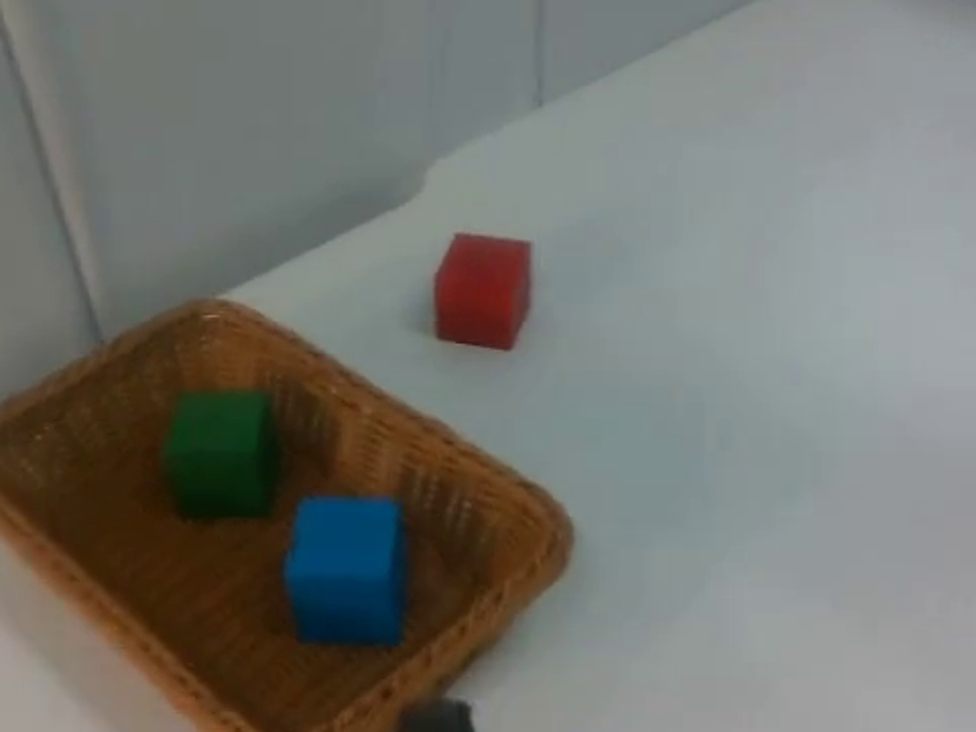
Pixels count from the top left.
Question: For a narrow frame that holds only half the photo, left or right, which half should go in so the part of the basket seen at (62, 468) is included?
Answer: left

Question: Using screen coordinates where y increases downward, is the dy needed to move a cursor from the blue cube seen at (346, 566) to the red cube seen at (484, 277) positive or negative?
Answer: negative

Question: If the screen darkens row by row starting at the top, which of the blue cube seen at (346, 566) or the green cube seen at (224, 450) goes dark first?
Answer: the green cube

